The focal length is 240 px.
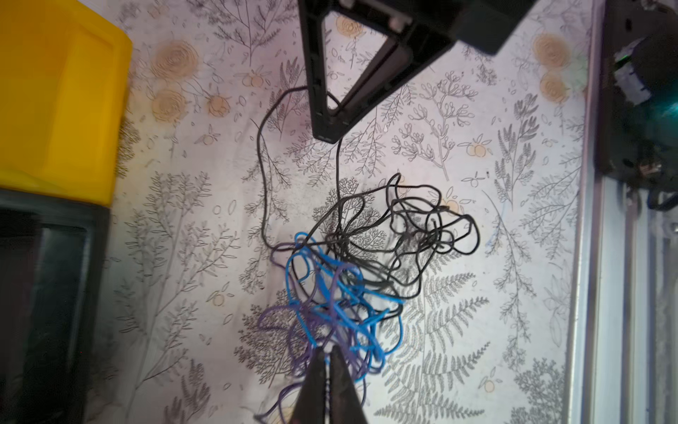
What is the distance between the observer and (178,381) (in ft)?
0.518

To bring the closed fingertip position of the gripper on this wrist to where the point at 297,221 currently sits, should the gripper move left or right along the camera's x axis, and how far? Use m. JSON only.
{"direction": "left", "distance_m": 0.024}

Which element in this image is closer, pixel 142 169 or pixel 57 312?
pixel 57 312

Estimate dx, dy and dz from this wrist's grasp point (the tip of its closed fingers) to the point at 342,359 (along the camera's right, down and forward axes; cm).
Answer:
(0.5, -0.6, -1.1)

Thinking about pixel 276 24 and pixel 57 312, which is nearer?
pixel 57 312

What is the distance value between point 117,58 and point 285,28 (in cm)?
13.4

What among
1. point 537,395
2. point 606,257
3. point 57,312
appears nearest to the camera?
point 57,312

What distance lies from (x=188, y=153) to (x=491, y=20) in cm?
19.9

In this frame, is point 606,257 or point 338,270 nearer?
point 338,270

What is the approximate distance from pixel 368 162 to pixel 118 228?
195mm

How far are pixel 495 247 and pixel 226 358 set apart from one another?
219 mm

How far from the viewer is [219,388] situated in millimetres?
159

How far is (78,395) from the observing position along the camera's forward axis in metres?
0.126

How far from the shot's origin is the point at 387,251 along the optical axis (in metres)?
0.185

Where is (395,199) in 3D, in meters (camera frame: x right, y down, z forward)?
(0.054, -0.017, 0.194)

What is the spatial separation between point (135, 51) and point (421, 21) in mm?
243

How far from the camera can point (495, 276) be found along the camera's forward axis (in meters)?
0.187

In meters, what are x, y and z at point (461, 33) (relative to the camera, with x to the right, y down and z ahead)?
(0.038, -0.051, 0.068)

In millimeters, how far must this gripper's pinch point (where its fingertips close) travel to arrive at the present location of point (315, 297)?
80

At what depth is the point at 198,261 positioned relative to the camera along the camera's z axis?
17.3 cm

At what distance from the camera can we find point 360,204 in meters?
0.191

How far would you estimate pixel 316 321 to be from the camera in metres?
0.167

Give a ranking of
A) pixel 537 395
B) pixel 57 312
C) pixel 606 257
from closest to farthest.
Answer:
pixel 57 312 < pixel 537 395 < pixel 606 257

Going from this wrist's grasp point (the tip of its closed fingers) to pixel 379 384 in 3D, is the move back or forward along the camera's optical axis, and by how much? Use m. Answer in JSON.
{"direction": "forward", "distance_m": 0.073}

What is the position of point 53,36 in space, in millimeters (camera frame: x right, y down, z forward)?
(-187, -119, 161)

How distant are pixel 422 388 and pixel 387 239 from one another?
4.00 inches

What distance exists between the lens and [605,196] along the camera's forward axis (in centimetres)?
20.8
